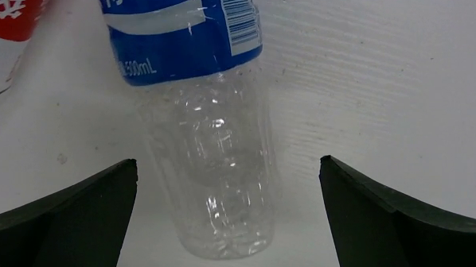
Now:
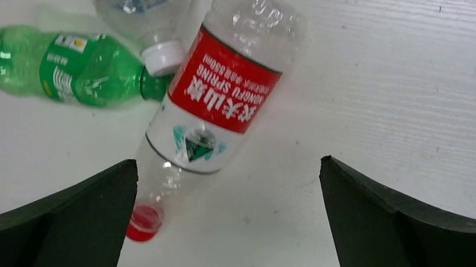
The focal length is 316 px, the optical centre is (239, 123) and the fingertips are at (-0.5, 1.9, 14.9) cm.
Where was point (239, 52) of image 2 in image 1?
out of view
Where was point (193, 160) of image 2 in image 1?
out of view
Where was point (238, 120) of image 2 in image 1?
out of view
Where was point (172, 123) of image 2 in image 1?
out of view
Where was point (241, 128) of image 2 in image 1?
[6, 31]
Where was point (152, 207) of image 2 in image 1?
out of view
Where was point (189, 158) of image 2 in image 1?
out of view
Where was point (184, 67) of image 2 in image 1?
out of view
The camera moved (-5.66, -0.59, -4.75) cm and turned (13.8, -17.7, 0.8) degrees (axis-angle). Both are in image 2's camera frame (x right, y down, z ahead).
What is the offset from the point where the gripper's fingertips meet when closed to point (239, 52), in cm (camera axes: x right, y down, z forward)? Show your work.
Match in image 1: out of view, so can't triangulate
Depth ~ 18.6 cm
Right of the camera = (x - centre x) * depth / focal length = (239 - 239) * 18.6 / 316 = 0.0 cm
Down from the camera = (y - centre y) * depth / focal length = (52 - 123) * 18.6 / 316 = -4.2 cm
From the fingertips = (right, down, depth) - fingertips = (0.0, -4.2, 18.6) - (-0.5, 1.9, 14.9) = (0.5, -6.1, 3.7) cm
Would the fingertips close on that exact spot? no
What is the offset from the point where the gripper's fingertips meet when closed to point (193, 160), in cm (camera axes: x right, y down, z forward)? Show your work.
Match in image 1: out of view, so can't triangulate
Depth ~ 21.4 cm
Right of the camera = (x - centre x) * depth / focal length = (193 - 239) * 21.4 / 316 = -3.1 cm
Down from the camera = (y - centre y) * depth / focal length = (160 - 123) * 21.4 / 316 = 2.5 cm
From the fingertips = (right, down, depth) - fingertips = (-3.1, 2.5, 21.4) - (-0.5, 1.9, 14.9) = (-2.6, 0.6, 6.5) cm
Would the fingertips close on that exact spot? no
